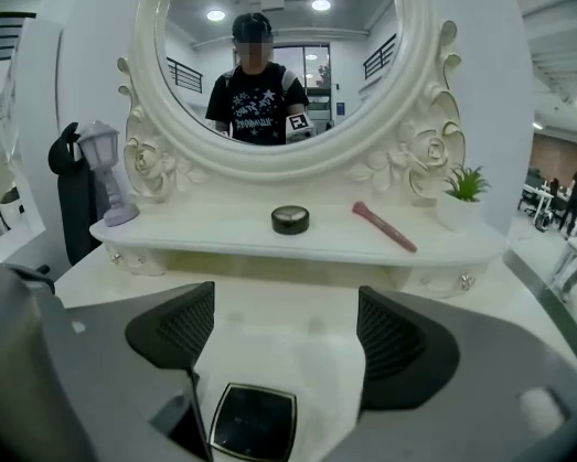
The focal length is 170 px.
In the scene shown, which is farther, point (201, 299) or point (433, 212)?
point (433, 212)

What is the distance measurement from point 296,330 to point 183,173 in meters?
0.308

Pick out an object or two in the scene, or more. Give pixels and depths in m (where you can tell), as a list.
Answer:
- pink brush (385, 225): 0.190 m
- small green plant (468, 183)
- round pot (291, 218): 0.198 m

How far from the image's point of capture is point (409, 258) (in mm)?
154

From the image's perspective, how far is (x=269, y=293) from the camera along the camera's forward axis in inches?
9.29

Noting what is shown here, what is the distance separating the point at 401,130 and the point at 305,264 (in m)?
0.257

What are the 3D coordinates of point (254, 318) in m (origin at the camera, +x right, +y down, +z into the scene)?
(-0.043, 0.112, 0.204)

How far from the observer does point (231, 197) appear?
279 millimetres

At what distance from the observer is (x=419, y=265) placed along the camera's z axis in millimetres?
153

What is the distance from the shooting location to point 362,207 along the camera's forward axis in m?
0.230

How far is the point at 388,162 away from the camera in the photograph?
216 millimetres

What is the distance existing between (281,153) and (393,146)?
167 millimetres

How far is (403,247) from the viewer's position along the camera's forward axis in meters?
0.165

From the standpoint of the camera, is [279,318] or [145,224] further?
[145,224]

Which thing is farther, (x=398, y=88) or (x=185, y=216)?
(x=185, y=216)

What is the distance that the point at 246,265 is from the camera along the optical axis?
286 mm

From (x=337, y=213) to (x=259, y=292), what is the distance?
0.163m

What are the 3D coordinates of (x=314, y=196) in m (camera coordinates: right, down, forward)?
(0.043, -0.054, 0.261)
